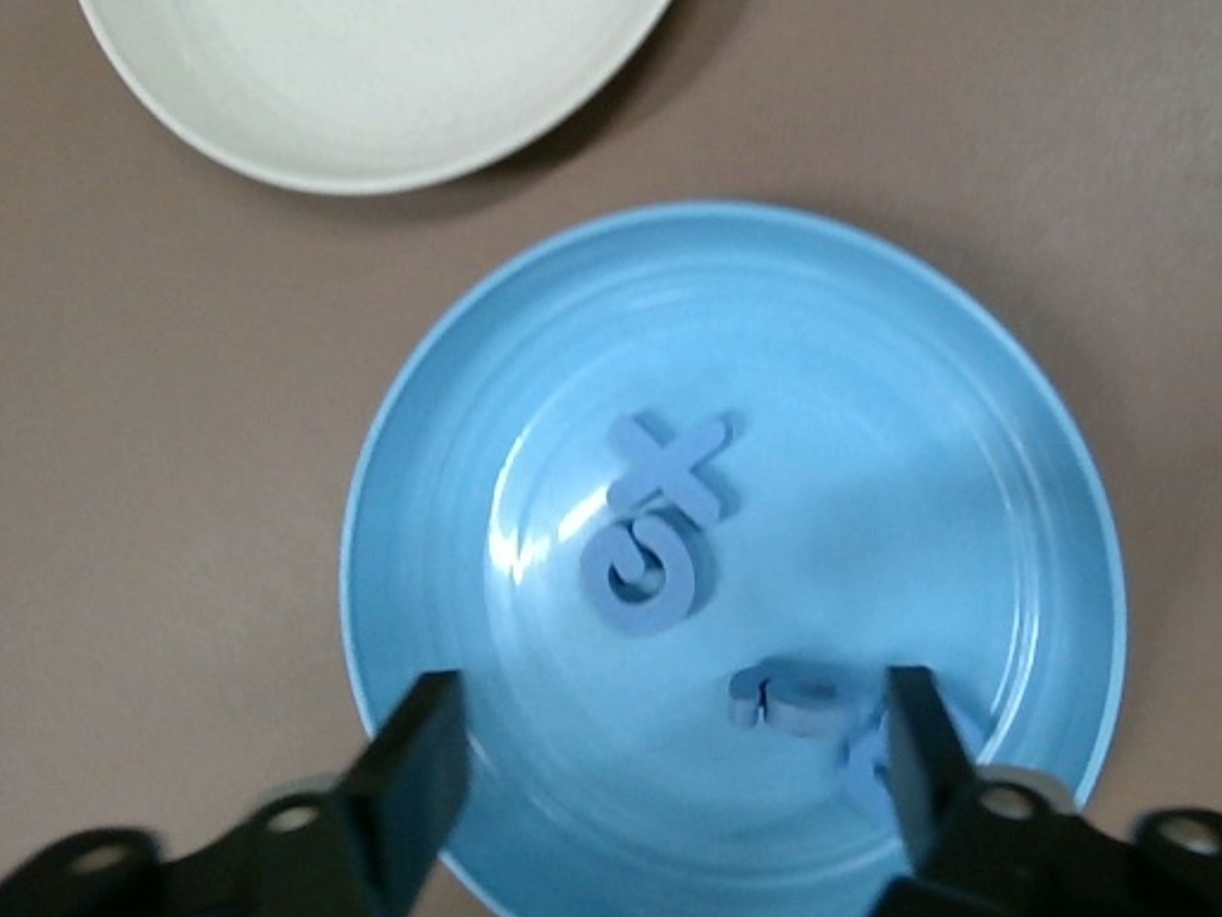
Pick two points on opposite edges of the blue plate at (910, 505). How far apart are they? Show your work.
Physical span ≈ 19.7 cm
Opposite edges: (344, 565), (1120, 565)
Span in pixels = 1120 - 344 = 776 px
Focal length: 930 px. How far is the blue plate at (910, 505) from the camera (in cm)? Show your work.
Distance = focal length × physical span / span in pixels = 930 × 19.7 / 776 = 23.6 cm
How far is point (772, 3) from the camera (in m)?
0.247
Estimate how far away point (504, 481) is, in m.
0.257
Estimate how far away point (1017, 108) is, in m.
0.235
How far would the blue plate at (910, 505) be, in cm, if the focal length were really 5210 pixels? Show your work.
Distance = focal length × physical span / span in pixels = 5210 × 19.7 / 776 = 132.3 cm
